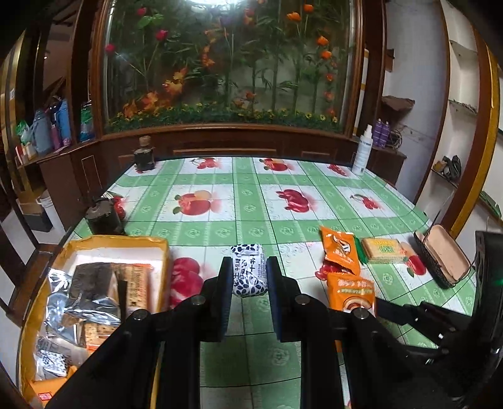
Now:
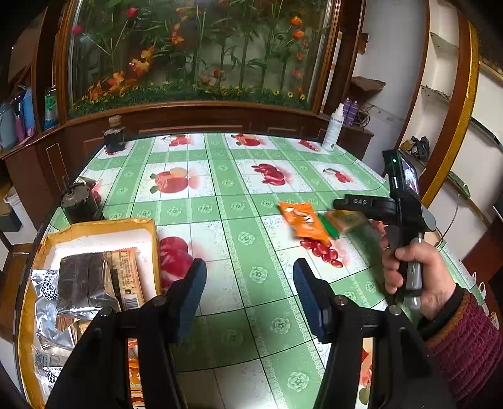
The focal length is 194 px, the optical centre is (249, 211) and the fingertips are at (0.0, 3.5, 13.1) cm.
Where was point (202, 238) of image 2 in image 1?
[215, 262]
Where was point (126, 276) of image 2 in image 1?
[134, 289]
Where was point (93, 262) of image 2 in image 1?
[102, 272]
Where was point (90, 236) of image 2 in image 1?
[108, 248]
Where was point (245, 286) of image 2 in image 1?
[249, 313]
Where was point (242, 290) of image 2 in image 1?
[246, 317]
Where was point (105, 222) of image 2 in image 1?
[123, 237]
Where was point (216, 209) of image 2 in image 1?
[234, 234]
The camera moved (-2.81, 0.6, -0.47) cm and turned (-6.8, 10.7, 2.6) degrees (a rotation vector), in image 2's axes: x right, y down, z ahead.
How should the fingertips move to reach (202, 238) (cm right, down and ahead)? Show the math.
Same point in image 1: (215, 262)
Lens distortion: small
Without the rotation = (215, 262) rotated by (6.8, -10.7, -2.6) degrees = (179, 242)
Shift in x = 179 - 202 = -23 px
Pixels from centre = 179 - 249 = -70 px
Depth = (focal length * move right - pixels from centre * move ahead) / shift = (194 * (-2.81) - (-70) * (-0.47)) / (-23) = (-545.14 - 32.9) / (-23) = -578.04 / (-23) = 25.1 cm
Right of the camera ~ -6.3 cm
Down from the camera ~ 3.7 cm
Offset = (right, down, depth) - fingertips = (-6.3, 3.7, 25.1) - (0.0, 3.5, 13.1) = (-6.3, 0.2, 12.0) cm
Would the fingertips close on that exact spot? no
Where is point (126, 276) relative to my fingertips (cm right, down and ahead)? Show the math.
Same point in image 1: (134, 289)
Lens distortion: large, but it has little effect on this depth
Without the rotation = (134, 289) rotated by (6.8, -10.7, -2.6) degrees = (89, 278)
Shift in x = 89 - 126 = -37 px
Pixels from centre = 89 - 249 = -160 px
Depth = (focal length * move right - pixels from centre * move ahead) / shift = (194 * (-2.81) - (-160) * (-0.47)) / (-37) = (-545.14 - 75.2) / (-37) = -620.34 / (-37) = 16.8 cm
Right of the camera ~ -13.3 cm
Down from the camera ~ 7.0 cm
Offset = (right, down, depth) - fingertips = (-13.3, 7.0, 16.8) - (0.0, 3.5, 13.1) = (-13.3, 3.5, 3.7) cm
Would the fingertips close on that exact spot? no
